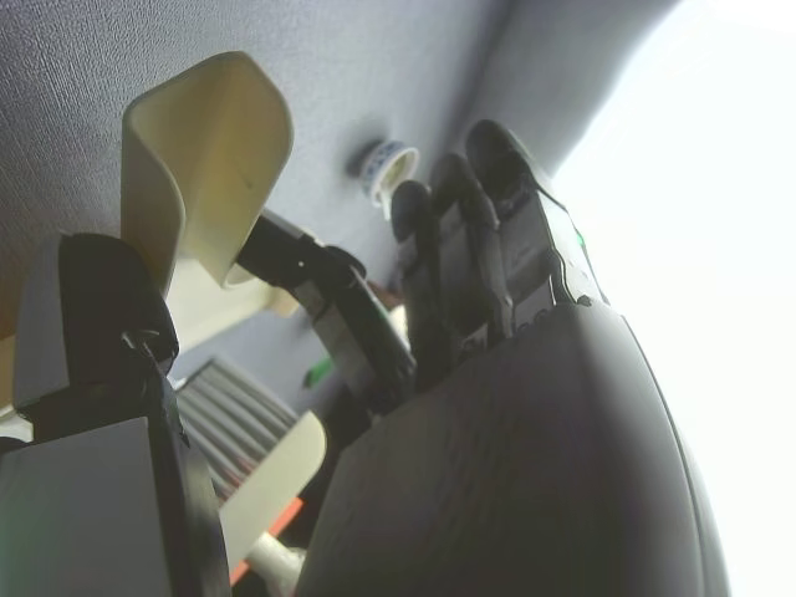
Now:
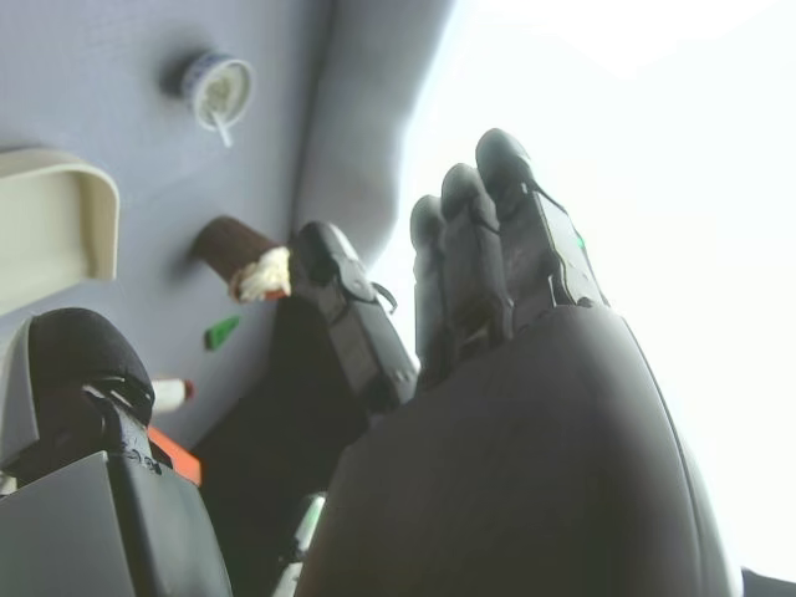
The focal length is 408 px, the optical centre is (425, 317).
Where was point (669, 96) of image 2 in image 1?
out of view
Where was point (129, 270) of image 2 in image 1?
[277, 322]
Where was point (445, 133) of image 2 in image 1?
[570, 206]
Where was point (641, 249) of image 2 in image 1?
[761, 326]
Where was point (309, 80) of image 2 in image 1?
[442, 152]
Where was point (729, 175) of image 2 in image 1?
out of view
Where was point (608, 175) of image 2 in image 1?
[737, 256]
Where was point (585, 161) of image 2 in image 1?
[714, 240]
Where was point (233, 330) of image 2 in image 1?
[326, 368]
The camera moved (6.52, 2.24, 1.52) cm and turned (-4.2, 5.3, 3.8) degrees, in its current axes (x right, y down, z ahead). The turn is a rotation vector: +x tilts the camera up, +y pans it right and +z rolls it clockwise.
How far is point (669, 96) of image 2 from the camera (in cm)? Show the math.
Same point in image 1: out of view, so can't triangulate
Estimated depth ≈ 26.6 cm
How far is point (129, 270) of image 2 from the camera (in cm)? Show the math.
Same point in image 1: (277, 322)
Lens distortion: small
With the camera's turn undone = (277, 322) rotated by (4.2, -5.3, -3.8) degrees = (232, 303)
Parallax in x = 232 − 129 = 103 px
Pixels from centre = 232 − 425 = -193 px
Depth = (focal length × move right − pixels from centre × move ahead) / parallax = (408 × 6.52 − (-193) × 1.52) / 103 = (2660.16 − (-293.36)) / 103 = 2953.52 / 103 = 28.7 cm
